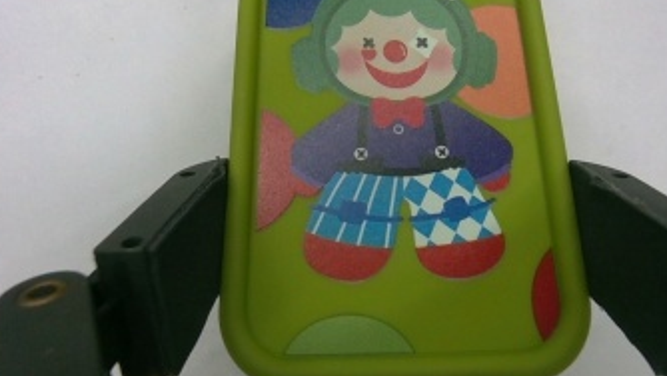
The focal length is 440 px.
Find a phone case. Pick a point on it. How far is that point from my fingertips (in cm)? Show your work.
Where the fingertips would meet: pixel (398, 183), depth ~ 11.4 cm
Phone case: pixel (404, 279), depth ~ 8.1 cm
Ahead = object depth - fingertip depth = 8.1 - 11.4 = -3.3 cm
Right of the fingertips ~ -0.2 cm
Down from the fingertips ~ 1.6 cm
Straight-line distance = sqrt(ahead**2 + right**2 + down**2) = sqrt((-3.3)**2 + (-0.2)**2 + 1.6**2) = 3.7 cm
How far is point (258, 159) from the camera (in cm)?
8.8
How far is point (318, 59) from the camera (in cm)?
9.5
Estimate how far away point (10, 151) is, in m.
0.151
